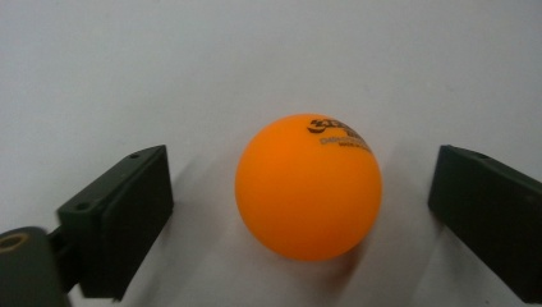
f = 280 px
I'd like to know the width of the orange ball at (309, 182). In cm, please.
3.7 cm
i need the depth for the orange ball at (309, 182)
In cm, please.
6.2 cm
